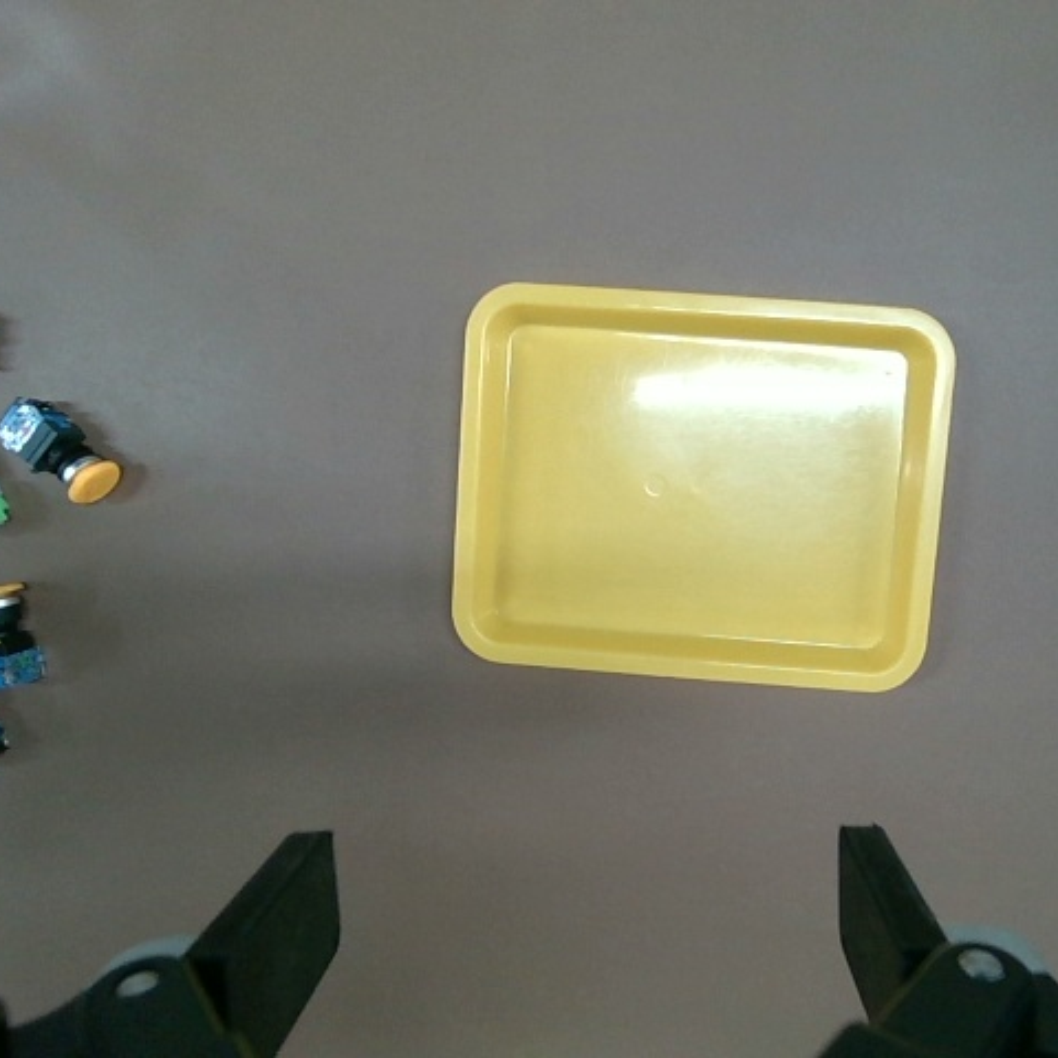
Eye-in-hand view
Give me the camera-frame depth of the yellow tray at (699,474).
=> 611 mm
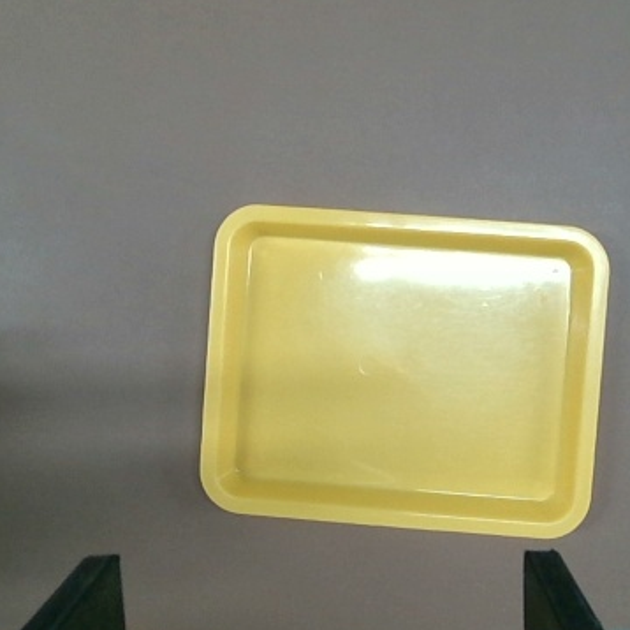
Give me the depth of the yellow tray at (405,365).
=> 598 mm
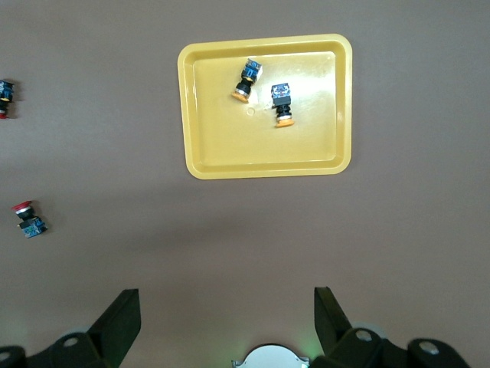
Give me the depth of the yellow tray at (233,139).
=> 620 mm
